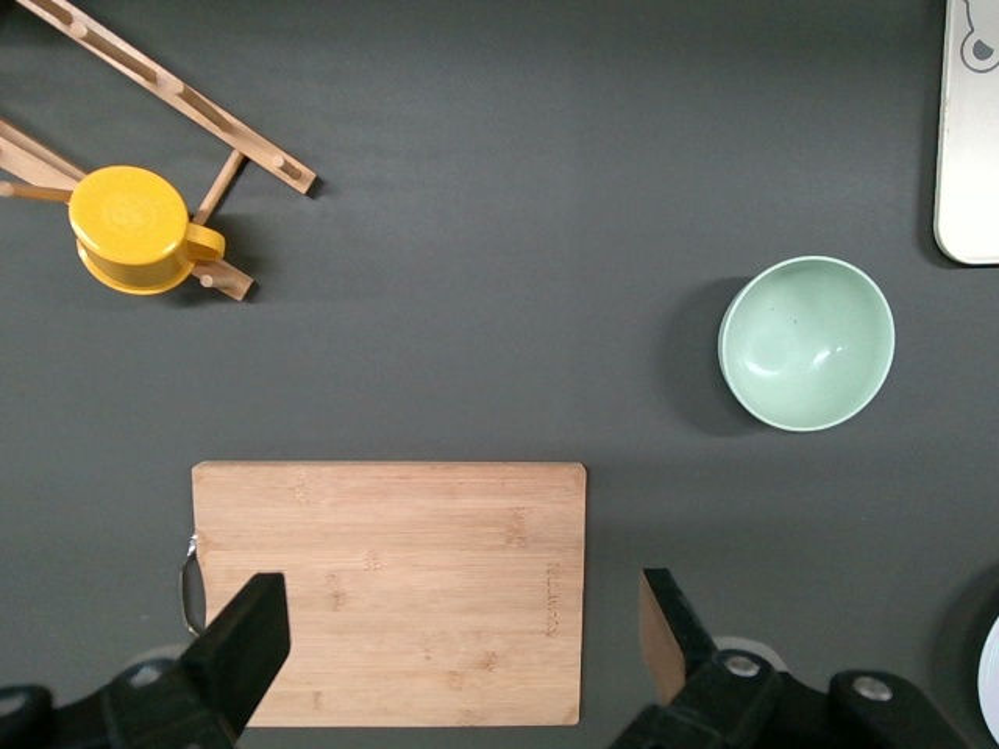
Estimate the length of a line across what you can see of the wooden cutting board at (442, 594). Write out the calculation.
Physical span ≈ 32.3 cm
Opposite edges: (206, 594), (581, 594)
Span in the image = 581 − 206 = 375 px
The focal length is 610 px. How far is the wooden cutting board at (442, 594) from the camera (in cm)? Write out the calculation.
Distance from the camera = focal length × physical span ÷ span in the image = 610 × 32.3 ÷ 375 = 52.5 cm
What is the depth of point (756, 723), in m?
0.092
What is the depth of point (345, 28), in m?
0.473
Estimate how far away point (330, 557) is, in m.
0.515
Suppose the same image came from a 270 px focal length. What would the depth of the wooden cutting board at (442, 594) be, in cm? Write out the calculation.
Distance from the camera = focal length × physical span ÷ span in the image = 270 × 32.3 ÷ 375 = 23.3 cm
